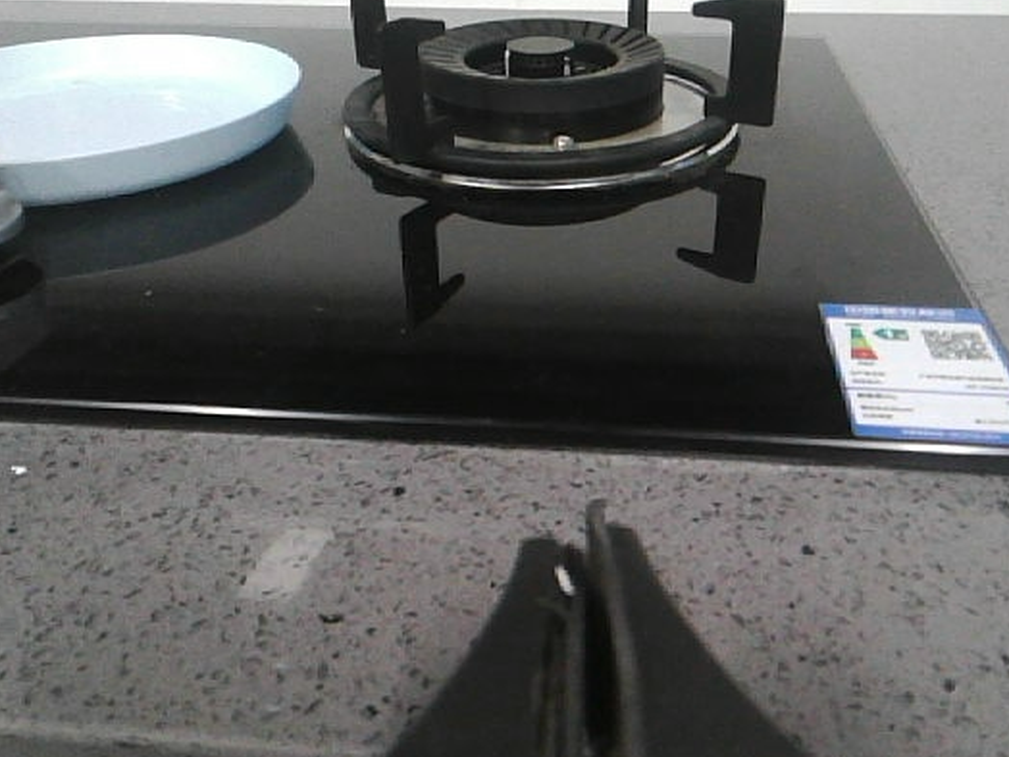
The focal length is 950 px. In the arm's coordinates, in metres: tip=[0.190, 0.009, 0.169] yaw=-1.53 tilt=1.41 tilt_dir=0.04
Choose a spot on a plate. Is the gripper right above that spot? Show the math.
Plate: pixel (93, 118)
Where the gripper would land: below the picture
Offset right in the picture ≈ -0.216 m
Offset up in the picture ≈ 0.334 m
Picture right, in the arm's axes = (cos(yaw), sin(yaw)) = (cos(-1.53), sin(-1.53)) = (0.041, -0.999)
Picture up, in the arm's axes = (-sin(yaw), cos(yaw)) = (0.999, 0.041)
Move = offset right × picture right + offset up × picture up = -0.216 × (0.041, -0.999) + 0.334 × (0.999, 0.041) = (0.325, 0.229) m
Target = tip + move = (0.190, 0.009) + (0.325, 0.229) = (0.515, 0.238) m
Length of the move = √(0.325² + 0.229²) = 0.398 m
Lined up (within 0.02 m)? 0.398 ≥ 0.02, so no
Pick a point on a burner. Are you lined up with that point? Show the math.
Burner: pixel (555, 104)
Where the gripper would land: below the picture
Offset right in the picture ≈ -0.008 m
Offset up in the picture ≈ 0.289 m
Picture right, in the arm's axes = (cos(yaw), sin(yaw)) = (cos(-1.53), sin(-1.53)) = (0.041, -0.999)
Picture up, in the arm's axes = (-sin(yaw), cos(yaw)) = (0.999, 0.041)
Move = offset right × picture right + offset up × picture up = -0.008 × (0.041, -0.999) + 0.289 × (0.999, 0.041) = (0.288, 0.020) m
Target = tip + move = (0.190, 0.009) + (0.288, 0.020) = (0.478, 0.029) m
Length of the move = √(0.288² + 0.020²) = 0.289 m
Lined up (within 0.02 m)? 0.289 ≥ 0.02, so no
